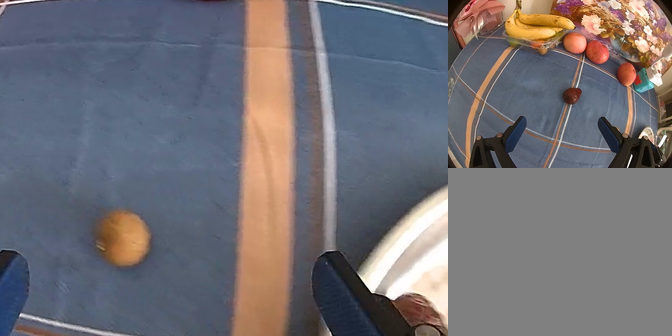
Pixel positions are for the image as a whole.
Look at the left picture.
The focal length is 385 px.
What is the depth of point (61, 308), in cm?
18.3
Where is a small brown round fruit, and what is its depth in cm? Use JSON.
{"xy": [123, 237], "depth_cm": 17.4}
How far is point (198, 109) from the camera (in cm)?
21.2
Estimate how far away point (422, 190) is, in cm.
17.4
